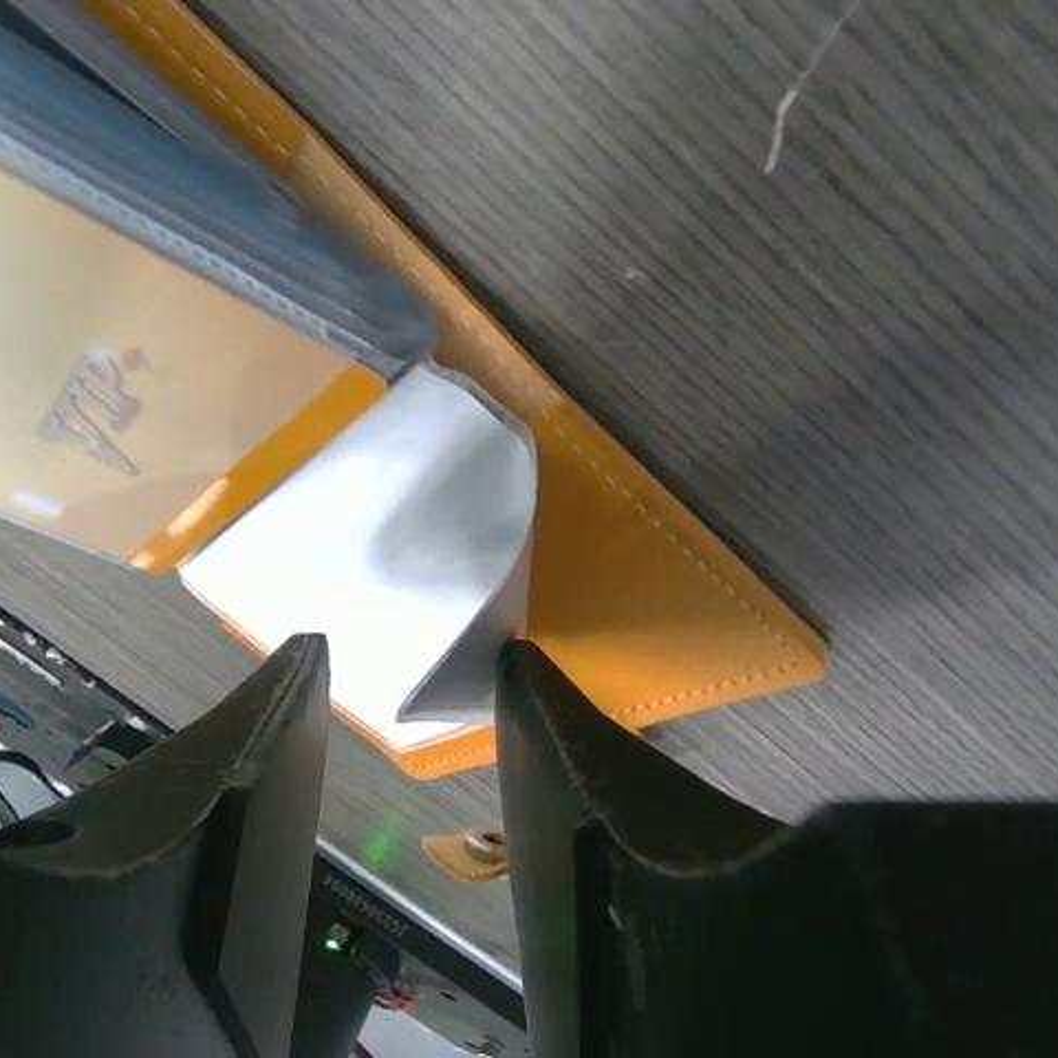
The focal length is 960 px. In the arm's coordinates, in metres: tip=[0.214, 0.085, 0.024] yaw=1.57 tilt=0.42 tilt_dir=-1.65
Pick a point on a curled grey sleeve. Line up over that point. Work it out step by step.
Curled grey sleeve: pixel (437, 530)
Spot straight below the gripper: (418, 632)
Gap right in the picture ≈ 0.002 m
Gap up in the picture ≈ 0.023 m
Picture right, in the arm's axes = (cos(yaw), sin(yaw)) = (cos(1.57), sin(1.57)) = (0.001, 1.000)
Picture up, in the arm's axes = (-sin(yaw), cos(yaw)) = (-1.000, 0.001)
Move = gap right × picture right + gap up × picture up = 0.002 × (0.001, 1.000) + 0.023 × (-1.000, 0.001) = (-0.023, 0.002) m
New position = tip + move = (0.214, 0.085) + (-0.023, 0.002) = (0.191, 0.087) m
Distance to move = √((-0.023)² + 0.002²) = 0.023 m
Lined up already (within 0.02 m)? 0.023 ≥ 0.02, so no
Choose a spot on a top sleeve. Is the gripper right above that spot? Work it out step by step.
Top sleeve: pixel (54, 386)
Spot straight below the gripper: (418, 632)
Gap right in the picture ≈ -0.050 m
Gap up in the picture ≈ 0.041 m
Picture right, in the arm's axes = (cos(yaw), sin(yaw)) = (cos(1.57), sin(1.57)) = (0.001, 1.000)
Picture up, in the arm's axes = (-sin(yaw), cos(yaw)) = (-1.000, 0.001)
Move = gap right × picture right + gap up × picture up = -0.050 × (0.001, 1.000) + 0.041 × (-1.000, 0.001) = (-0.041, -0.050) m
New position = tip + move = (0.214, 0.085) + (-0.041, -0.050) = (0.173, 0.035) m
Distance to move = √((-0.041)² + (-0.050)²) = 0.065 m
Lined up (within 0.02 m)? 0.065 ≥ 0.02, so no
